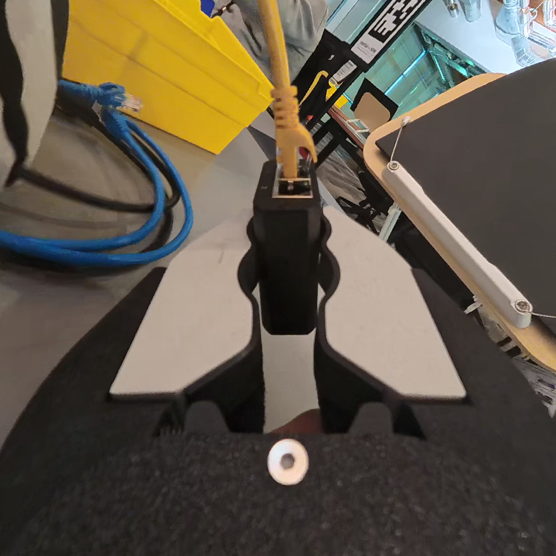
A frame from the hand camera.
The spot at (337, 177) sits 4.43 metres from the camera.
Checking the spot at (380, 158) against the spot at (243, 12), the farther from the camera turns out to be the spot at (243, 12).
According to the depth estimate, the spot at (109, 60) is 0.25 metres from the camera.
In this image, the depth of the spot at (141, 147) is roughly 0.26 metres.
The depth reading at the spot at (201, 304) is 0.08 metres.
